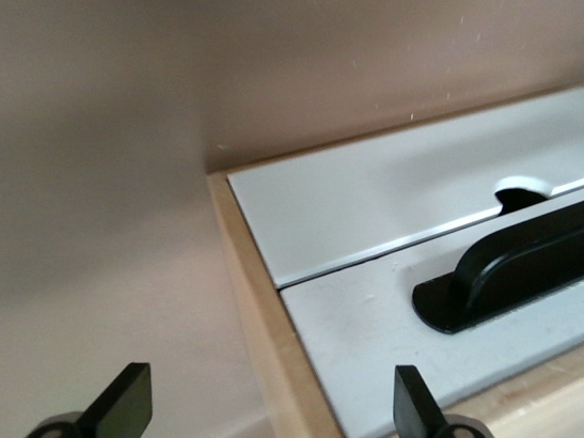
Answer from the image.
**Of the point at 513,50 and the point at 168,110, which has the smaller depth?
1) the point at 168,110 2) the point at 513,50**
1)

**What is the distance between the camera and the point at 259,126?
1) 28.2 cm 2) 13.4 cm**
1)

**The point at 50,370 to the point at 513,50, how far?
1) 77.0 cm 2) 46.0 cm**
2)

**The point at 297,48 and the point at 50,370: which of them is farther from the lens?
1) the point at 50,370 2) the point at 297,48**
1)

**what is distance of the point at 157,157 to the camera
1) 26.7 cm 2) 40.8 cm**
1)

